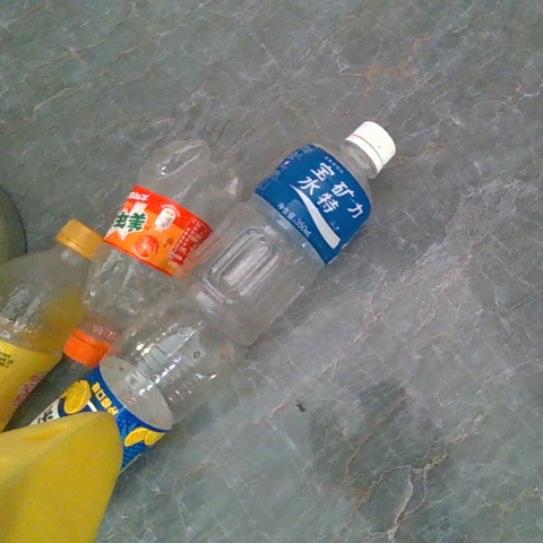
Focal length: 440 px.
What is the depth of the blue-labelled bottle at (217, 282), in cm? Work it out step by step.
Real size ≈ 6.2 cm
Opposite edges: (190, 257), (266, 328)
Size in the image = √((266 - 190)² + (328 - 257)²) = 104 px
Depth = focal length · real size / size in the image = 440 · 6.2 / 104 = 26.2 cm
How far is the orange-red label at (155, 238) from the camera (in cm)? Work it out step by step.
Real size ≈ 4.1 cm
Opposite edges: (143, 262), (175, 202)
Size in the image = √((175 - 143)² + (262 - 202)²) = 68 px
Depth = focal length · real size / size in the image = 440 · 4.1 / 68 = 26.5 cm
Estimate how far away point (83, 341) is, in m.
0.27
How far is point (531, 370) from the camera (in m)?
0.27
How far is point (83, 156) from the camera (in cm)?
35.6
